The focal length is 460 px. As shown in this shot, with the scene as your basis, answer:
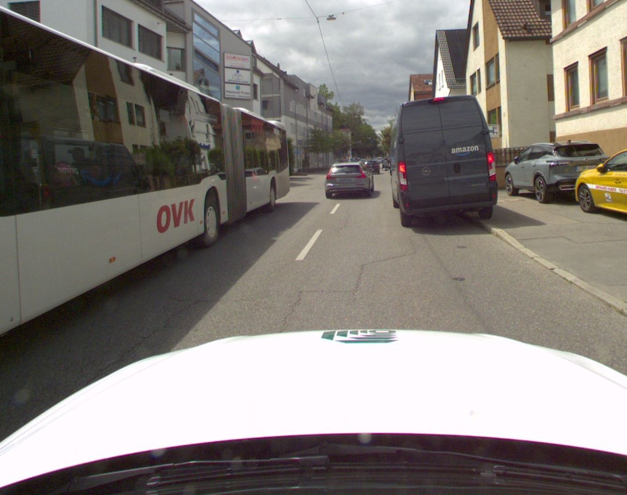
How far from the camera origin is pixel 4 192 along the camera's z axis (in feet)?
12.8

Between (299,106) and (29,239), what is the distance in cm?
5931

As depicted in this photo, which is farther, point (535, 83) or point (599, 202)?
point (535, 83)

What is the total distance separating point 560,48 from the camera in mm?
14809

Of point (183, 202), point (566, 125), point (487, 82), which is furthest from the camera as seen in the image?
point (487, 82)

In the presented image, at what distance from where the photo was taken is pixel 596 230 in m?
7.64

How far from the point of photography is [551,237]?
24.8 feet

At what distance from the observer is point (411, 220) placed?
10.1 m

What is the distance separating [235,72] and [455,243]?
90.2ft

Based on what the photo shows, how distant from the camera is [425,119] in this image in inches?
357

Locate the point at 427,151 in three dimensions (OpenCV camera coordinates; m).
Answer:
(2.40, -1.97, 9.13)

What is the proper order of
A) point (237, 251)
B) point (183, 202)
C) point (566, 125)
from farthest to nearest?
point (566, 125), point (237, 251), point (183, 202)

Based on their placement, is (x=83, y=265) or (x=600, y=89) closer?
(x=83, y=265)

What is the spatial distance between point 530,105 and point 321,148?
42323mm

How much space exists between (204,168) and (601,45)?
39.7 ft

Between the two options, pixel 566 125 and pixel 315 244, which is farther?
pixel 566 125

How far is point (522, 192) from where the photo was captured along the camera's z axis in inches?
570

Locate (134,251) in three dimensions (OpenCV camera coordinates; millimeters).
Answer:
(-2127, 8, 5821)

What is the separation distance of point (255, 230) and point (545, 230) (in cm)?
601

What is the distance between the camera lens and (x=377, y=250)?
24.9ft

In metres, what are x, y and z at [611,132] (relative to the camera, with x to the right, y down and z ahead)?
(8.67, -3.23, 12.12)

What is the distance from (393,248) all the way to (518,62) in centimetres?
1827

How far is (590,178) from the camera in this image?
914 centimetres
